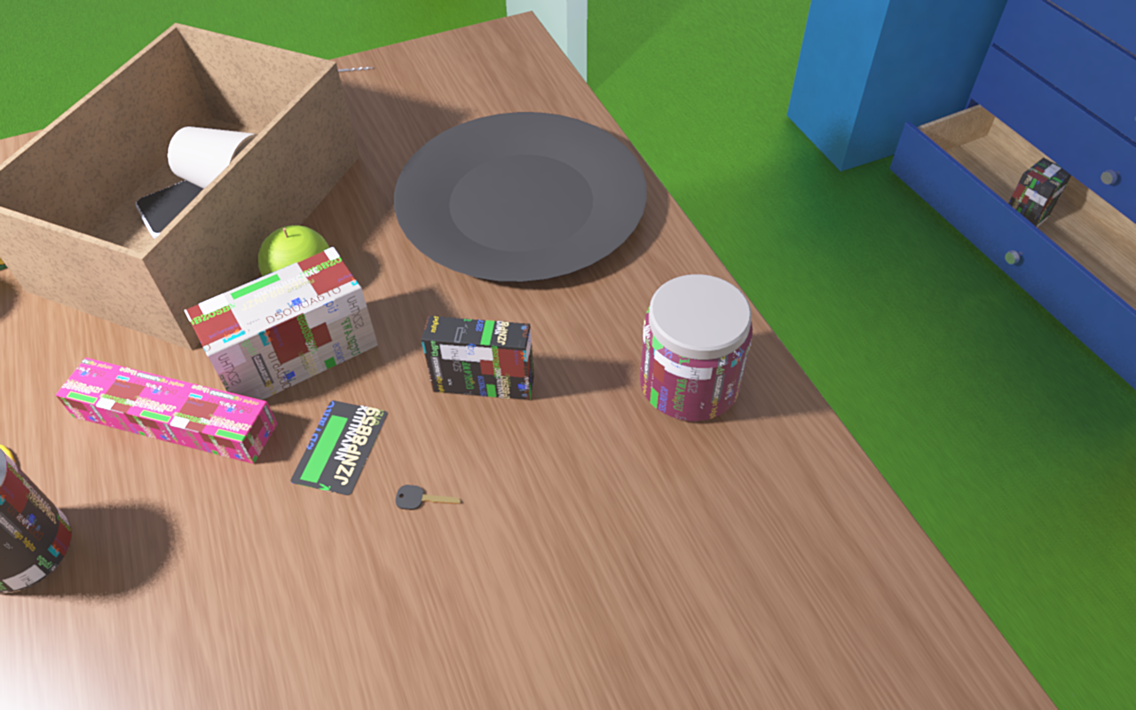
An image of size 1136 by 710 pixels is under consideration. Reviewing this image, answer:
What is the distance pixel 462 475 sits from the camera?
0.737 meters

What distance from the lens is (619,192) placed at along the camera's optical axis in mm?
933

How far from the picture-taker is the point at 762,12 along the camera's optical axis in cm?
243.8

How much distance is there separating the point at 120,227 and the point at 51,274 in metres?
0.120

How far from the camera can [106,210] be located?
93.0 centimetres

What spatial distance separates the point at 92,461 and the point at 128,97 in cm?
39.3

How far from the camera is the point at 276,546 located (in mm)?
699

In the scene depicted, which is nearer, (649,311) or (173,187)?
(649,311)

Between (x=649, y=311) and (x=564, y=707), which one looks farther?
(x=649, y=311)

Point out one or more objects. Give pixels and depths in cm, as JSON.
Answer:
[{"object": "plate", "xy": [520, 196], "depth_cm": 94.4}, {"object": "key", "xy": [417, 497], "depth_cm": 72.1}]

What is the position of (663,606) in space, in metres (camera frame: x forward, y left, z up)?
(0.664, -0.071, -0.188)

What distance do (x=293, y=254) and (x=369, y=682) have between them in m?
0.392

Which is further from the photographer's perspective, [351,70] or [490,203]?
[351,70]

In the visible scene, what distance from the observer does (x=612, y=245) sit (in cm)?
87.4

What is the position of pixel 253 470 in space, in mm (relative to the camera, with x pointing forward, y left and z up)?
(742, 262, -97)

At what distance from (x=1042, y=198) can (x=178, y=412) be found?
171.3cm

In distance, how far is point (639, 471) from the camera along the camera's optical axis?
2.416 feet

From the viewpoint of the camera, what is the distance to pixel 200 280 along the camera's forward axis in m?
0.805
